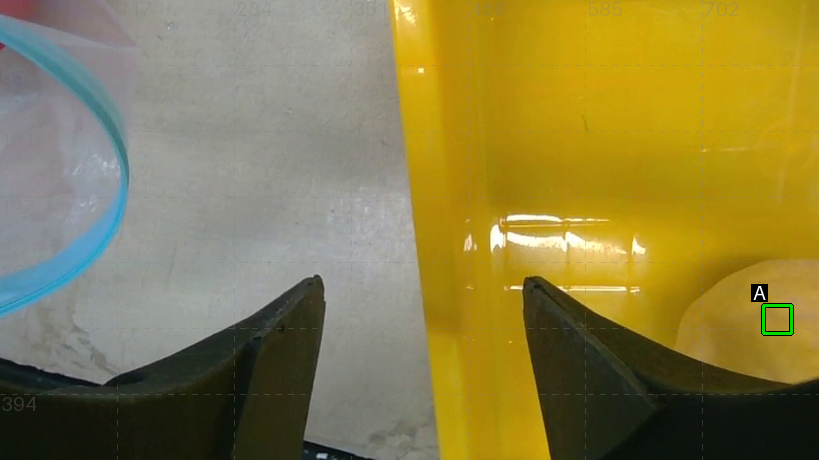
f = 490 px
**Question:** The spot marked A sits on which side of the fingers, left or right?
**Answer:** Right

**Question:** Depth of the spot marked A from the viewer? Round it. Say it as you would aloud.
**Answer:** Fifteen centimetres

